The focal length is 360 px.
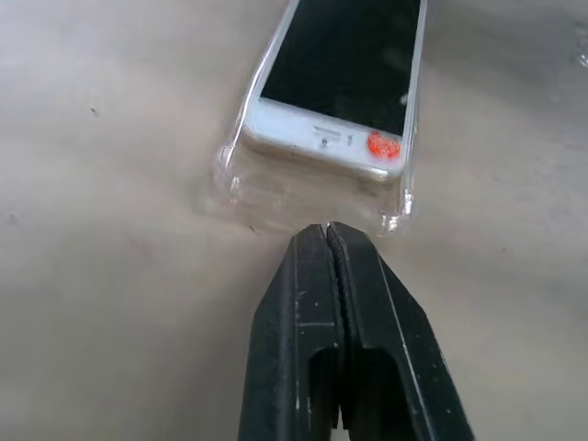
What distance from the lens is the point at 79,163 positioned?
0.105m

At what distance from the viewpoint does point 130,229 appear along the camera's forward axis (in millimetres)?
98

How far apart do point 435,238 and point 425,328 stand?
0.055 metres

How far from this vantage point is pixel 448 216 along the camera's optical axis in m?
0.113

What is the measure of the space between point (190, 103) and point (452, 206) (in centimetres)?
9.1

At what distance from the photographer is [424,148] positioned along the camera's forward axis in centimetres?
12.2

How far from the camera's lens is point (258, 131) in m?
0.106

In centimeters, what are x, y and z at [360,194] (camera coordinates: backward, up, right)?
(-11.1, 0.8, 2.0)

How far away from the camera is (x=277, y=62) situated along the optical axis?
0.393 ft

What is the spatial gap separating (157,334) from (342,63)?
4.02 inches

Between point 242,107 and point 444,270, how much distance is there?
0.081 m

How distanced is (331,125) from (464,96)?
6.0 centimetres

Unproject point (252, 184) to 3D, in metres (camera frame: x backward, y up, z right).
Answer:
(-0.108, 0.011, -0.012)

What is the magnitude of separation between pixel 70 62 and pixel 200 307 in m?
0.095

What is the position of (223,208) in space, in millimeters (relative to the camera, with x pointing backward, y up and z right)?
(-105, 4, -20)

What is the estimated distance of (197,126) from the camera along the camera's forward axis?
11.5cm

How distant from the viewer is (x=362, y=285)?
0.219 feet

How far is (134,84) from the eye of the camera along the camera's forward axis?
11.9cm
